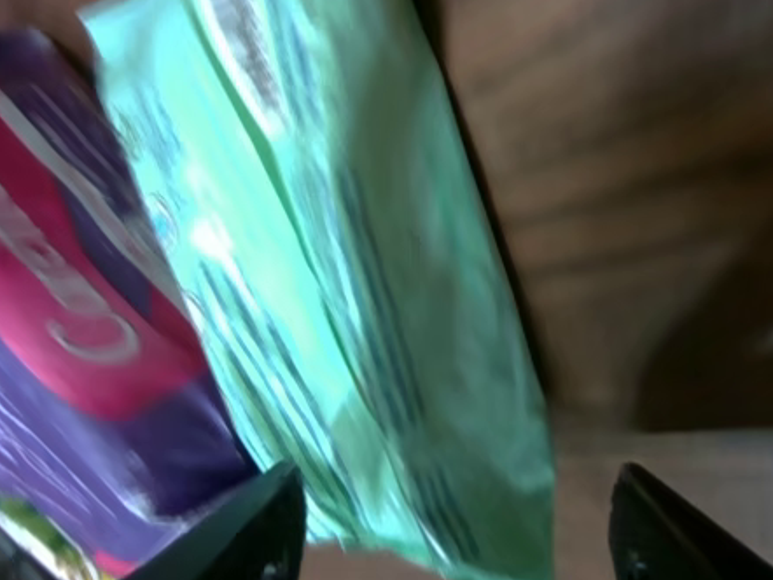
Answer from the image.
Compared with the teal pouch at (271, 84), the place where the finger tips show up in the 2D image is lower.
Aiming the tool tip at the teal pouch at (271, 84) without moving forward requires 2 centimeters left and 6 centimeters up.
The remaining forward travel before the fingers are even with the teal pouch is 1 centimeter.
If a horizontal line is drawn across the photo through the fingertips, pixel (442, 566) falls below it.
